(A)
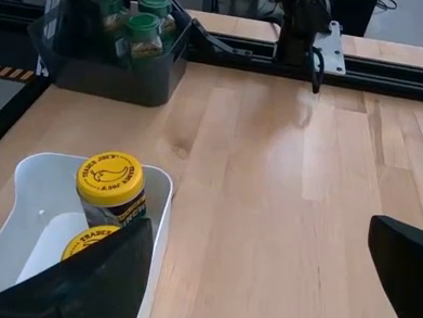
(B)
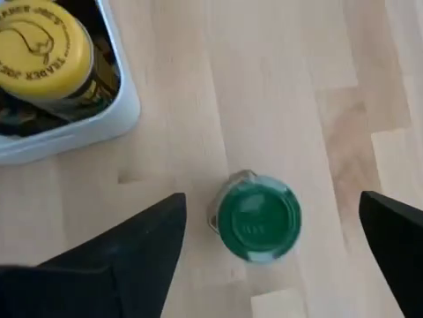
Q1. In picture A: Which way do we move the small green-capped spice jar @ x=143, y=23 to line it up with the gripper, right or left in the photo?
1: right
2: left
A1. 1

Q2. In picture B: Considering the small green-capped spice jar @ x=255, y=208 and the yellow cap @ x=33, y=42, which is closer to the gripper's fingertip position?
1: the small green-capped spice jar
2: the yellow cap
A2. 1

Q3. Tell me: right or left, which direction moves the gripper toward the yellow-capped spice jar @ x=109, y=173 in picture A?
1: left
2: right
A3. 1

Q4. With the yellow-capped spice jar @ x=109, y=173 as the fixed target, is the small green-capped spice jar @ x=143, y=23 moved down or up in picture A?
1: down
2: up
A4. 1

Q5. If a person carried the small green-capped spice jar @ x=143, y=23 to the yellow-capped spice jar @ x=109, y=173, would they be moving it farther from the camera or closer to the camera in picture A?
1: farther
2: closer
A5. 2

